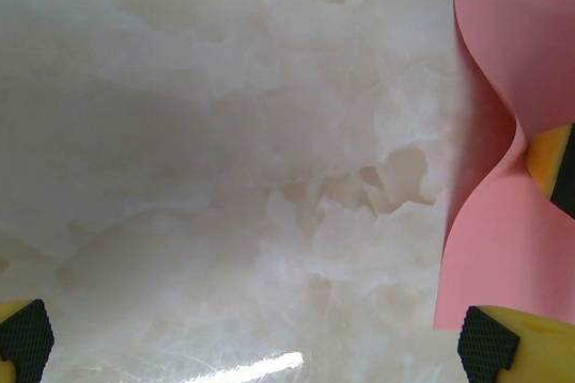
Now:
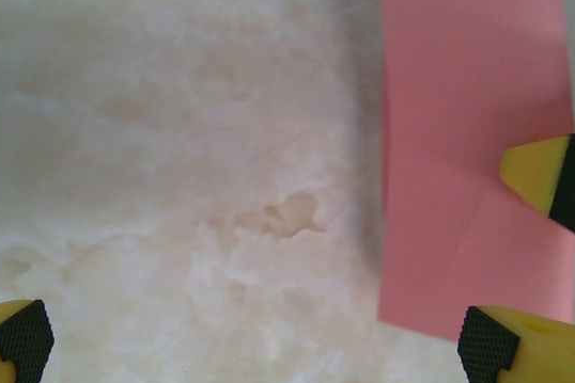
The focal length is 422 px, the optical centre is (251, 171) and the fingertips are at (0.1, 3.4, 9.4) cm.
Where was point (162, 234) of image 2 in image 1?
[217, 208]
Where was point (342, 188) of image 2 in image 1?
[459, 143]
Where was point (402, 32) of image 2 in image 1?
out of view
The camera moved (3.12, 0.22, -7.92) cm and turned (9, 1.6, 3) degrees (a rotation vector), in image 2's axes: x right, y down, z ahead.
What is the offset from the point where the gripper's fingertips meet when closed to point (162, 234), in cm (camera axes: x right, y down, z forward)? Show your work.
In image 1: (217, 208)
Lens distortion: small
With the camera's turn undone = (217, 208) rotated by (-9, -1.6, -3) degrees = (208, 279)
Disparity in x = 208 - 162 = 46 px
Pixels from centre = 208 - 251 = -43 px
Depth = (focal length * move right - pixels from centre * move ahead) / disparity = (422 * 3.12 - (-43) * (-7.92)) / 46 = (1316.64 - 340.56) / 46 = 976.08 / 46 = 21.2 cm
Right of the camera = (x - centre x) * depth / focal length = (162 - 251) * 21.2 / 422 = -4.5 cm
Down from the camera = (y - centre y) * depth / focal length = (234 - 171) * 21.2 / 422 = 3.2 cm
From the fingertips = (right, down, depth) - fingertips = (-4.5, 3.2, 21.2) - (0.1, 3.4, 9.4) = (-4.6, -0.2, 11.8) cm
Between the fingers? no
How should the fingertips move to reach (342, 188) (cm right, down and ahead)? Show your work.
In image 1: (459, 143)
Lens distortion: small
With the camera's turn undone = (459, 143) rotated by (-9, -1.6, -3) degrees = (445, 199)
Disparity in x = 445 - 342 = 103 px
Pixels from centre = 445 - 251 = 194 px
Depth = (focal length * move right - pixels from centre * move ahead) / disparity = (422 * 3.12 - 194 * (-7.92)) / 103 = (1316.64 - (-1536.48)) / 103 = 2853.12 / 103 = 27.7 cm
Right of the camera = (x - centre x) * depth / focal length = (342 - 251) * 27.7 / 422 = 6.0 cm
Down from the camera = (y - centre y) * depth / focal length = (188 - 171) * 27.7 / 422 = 1.1 cm
From the fingertips = (right, down, depth) - fingertips = (6.0, 1.1, 27.7) - (0.1, 3.4, 9.4) = (5.9, -2.3, 18.3) cm
Between the fingers? no
